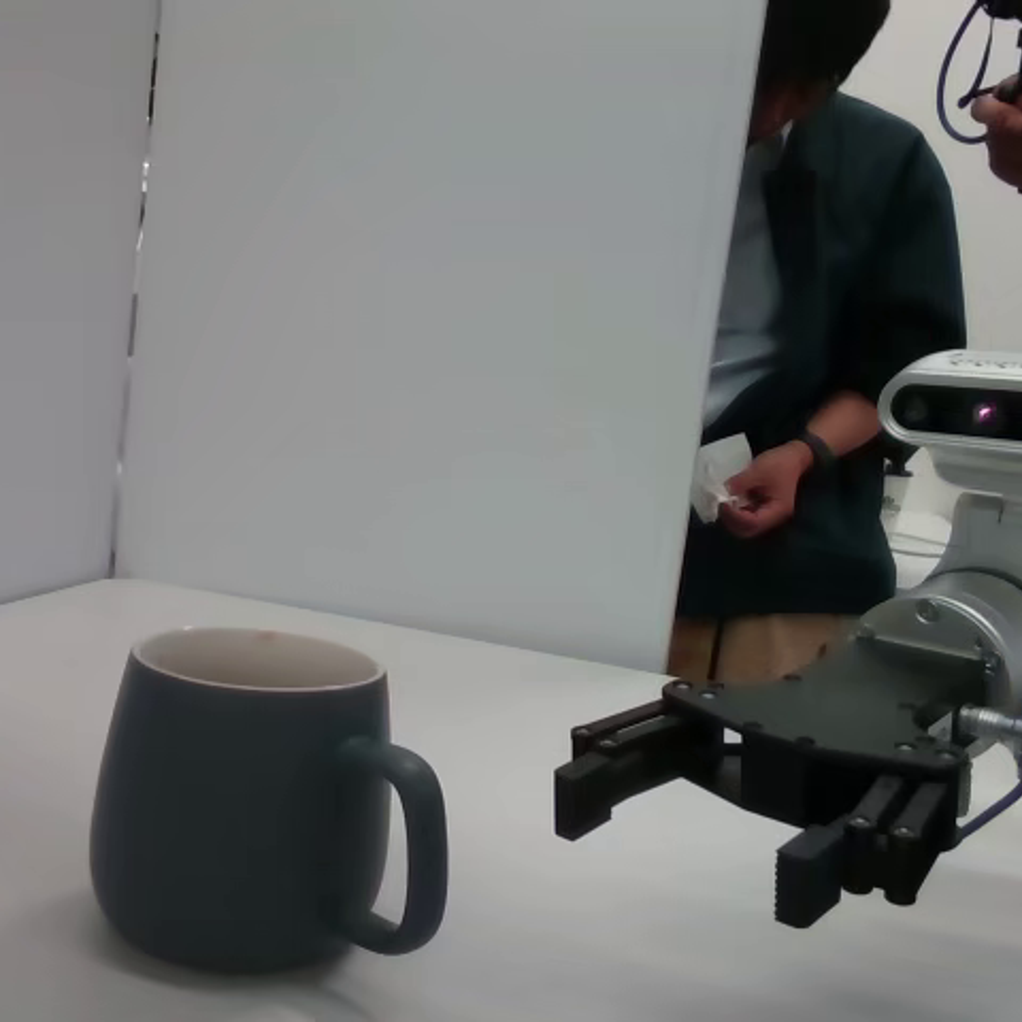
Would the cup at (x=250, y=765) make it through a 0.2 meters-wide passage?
Yes

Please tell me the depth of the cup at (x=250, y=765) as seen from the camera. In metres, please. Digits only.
0.369

